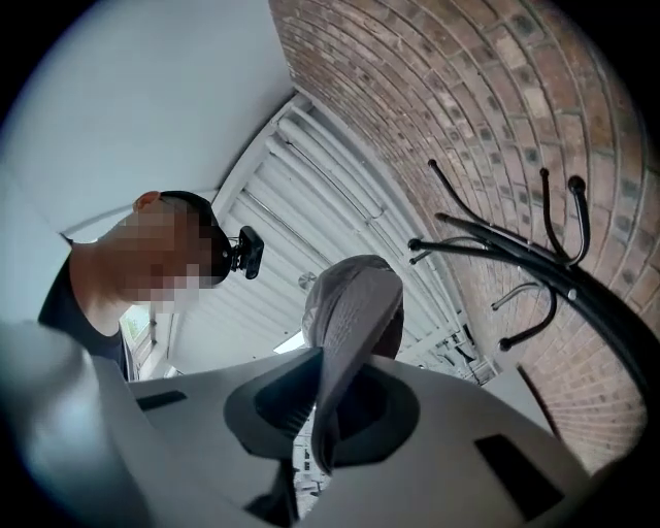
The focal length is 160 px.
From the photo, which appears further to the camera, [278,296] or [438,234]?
[278,296]

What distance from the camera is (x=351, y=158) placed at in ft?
3.248

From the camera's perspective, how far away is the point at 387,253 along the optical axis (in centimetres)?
138.1

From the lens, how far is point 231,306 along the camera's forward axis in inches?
85.10

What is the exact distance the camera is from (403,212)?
3.971 feet

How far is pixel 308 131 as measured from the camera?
893mm

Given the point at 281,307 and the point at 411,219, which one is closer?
the point at 411,219

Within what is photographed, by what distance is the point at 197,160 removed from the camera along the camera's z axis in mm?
803

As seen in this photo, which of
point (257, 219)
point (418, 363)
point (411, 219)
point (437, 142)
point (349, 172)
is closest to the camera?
point (437, 142)

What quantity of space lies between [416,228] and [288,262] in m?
1.432

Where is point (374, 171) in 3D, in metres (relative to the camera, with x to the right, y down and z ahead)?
(0.377, -0.771, 1.070)

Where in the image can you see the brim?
(340,361)

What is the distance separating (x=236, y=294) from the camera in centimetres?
205.7

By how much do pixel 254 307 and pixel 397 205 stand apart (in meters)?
2.243

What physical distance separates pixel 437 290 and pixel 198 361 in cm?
536.8

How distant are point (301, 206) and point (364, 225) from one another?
0.709 m

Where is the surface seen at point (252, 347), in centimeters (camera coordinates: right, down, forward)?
(-143.6, 148.3, 265.9)

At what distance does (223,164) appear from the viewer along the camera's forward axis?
1062 mm
